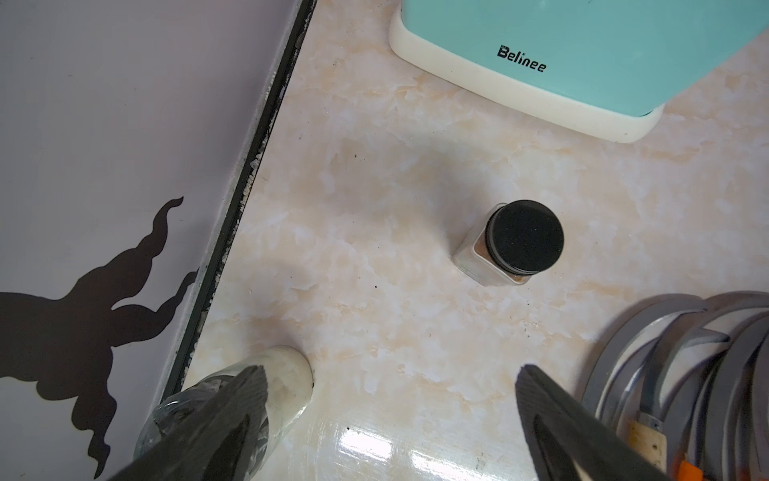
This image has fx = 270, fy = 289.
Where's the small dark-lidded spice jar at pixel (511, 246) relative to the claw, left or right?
Right.
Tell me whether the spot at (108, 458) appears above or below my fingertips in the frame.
Below.
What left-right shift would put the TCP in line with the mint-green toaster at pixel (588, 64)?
159mm right.
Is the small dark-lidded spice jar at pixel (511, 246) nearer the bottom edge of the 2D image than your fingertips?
No.
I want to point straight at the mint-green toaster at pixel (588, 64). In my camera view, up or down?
Up.
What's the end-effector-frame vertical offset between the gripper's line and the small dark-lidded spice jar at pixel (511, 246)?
9mm up.
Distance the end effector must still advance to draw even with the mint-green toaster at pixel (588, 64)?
183mm.
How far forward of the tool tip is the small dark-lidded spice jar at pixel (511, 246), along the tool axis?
75mm.
